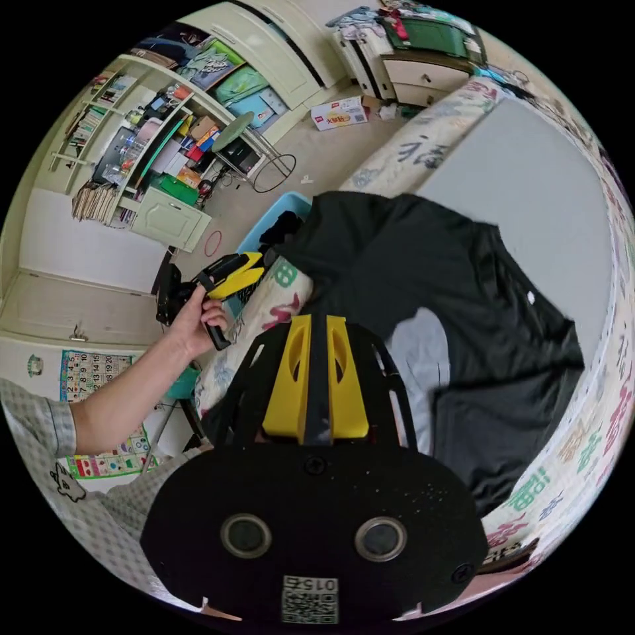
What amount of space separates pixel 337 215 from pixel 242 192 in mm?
1405

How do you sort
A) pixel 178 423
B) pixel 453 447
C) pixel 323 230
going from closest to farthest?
pixel 453 447 → pixel 323 230 → pixel 178 423

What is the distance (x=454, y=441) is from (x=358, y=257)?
29.8 centimetres

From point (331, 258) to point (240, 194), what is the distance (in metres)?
1.467

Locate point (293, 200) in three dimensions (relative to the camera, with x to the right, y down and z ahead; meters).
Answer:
(-0.101, -0.489, 0.644)

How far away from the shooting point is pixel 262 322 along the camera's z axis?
0.372 meters

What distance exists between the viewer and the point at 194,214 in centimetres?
121.2

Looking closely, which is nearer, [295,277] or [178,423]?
[295,277]

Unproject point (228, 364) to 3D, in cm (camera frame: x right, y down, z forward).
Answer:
(-20.4, 9.0, 38.8)

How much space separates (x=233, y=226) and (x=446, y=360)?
148.9 centimetres

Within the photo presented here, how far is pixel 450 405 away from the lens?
0.637 feet

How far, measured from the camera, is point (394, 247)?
245 mm

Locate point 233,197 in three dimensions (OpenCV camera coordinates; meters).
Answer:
(-0.717, -1.061, 1.260)

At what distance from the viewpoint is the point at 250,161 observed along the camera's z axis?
1.099 metres

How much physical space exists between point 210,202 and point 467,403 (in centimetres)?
220.8

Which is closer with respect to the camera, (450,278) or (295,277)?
(450,278)

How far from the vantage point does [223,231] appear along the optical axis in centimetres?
124.4

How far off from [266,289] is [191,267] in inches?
61.08

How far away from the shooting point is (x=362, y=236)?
271 mm

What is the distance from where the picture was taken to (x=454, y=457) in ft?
0.579

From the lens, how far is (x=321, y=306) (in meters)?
0.285

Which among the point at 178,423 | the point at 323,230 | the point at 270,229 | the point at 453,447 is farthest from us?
the point at 178,423

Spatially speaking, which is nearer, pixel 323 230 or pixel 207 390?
pixel 323 230
